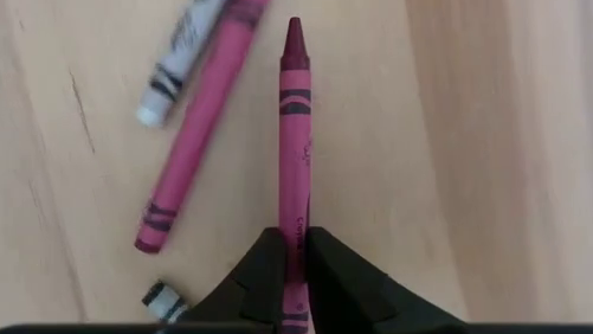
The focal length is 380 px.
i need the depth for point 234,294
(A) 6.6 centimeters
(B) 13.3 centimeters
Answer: A
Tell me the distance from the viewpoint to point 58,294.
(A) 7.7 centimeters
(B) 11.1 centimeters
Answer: B
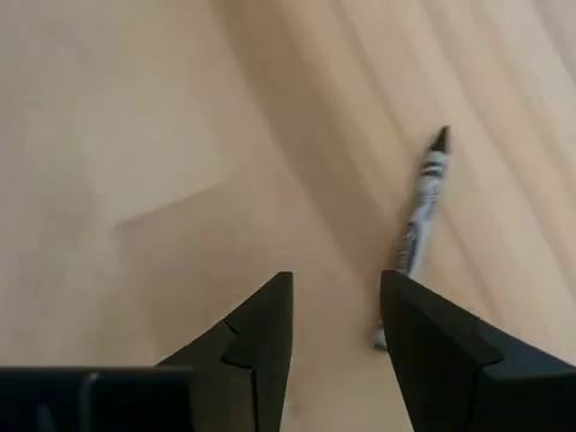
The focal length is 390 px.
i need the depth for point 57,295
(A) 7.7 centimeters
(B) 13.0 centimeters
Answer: B
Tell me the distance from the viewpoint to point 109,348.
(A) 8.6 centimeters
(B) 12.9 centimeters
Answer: B
